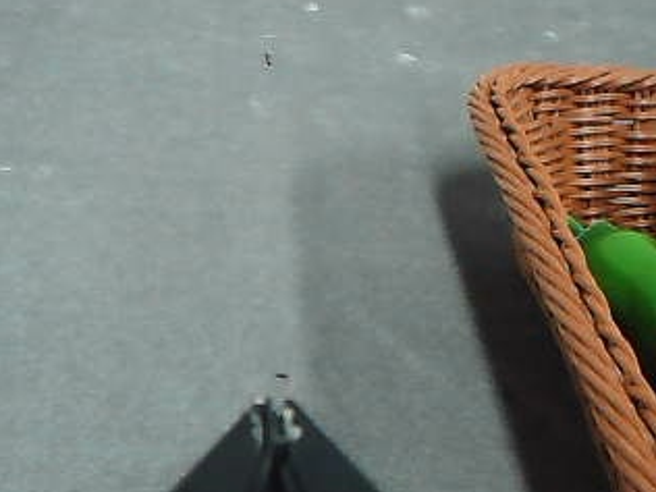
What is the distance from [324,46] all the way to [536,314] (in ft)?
0.785

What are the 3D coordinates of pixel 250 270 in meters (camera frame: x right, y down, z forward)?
(-0.029, 0.009, 0.346)

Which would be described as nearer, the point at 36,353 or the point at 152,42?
the point at 36,353

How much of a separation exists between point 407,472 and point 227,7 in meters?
0.361

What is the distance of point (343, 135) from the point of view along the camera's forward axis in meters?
0.440

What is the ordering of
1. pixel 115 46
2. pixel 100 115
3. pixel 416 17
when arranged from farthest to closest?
pixel 416 17, pixel 115 46, pixel 100 115

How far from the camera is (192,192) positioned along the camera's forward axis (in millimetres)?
385

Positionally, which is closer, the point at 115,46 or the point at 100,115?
the point at 100,115

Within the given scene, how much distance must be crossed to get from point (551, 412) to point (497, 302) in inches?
2.20

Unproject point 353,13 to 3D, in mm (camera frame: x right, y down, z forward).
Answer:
(15, -140, 568)

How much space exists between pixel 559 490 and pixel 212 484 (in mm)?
194

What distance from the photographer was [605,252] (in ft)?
1.008

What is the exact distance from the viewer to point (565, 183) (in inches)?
14.82

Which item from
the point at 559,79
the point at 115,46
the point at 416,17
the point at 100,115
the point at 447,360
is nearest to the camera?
the point at 447,360

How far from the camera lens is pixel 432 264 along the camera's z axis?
361 millimetres

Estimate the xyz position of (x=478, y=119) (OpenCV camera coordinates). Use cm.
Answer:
(5.2, -4.4, 33.3)

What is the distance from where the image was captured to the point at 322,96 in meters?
0.472

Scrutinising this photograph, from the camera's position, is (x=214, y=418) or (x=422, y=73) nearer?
(x=214, y=418)

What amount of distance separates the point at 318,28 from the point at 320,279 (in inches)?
9.51

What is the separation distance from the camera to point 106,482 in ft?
0.846

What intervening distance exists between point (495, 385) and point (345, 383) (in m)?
0.049

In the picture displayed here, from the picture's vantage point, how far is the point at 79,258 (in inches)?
13.40

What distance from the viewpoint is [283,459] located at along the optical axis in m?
0.111
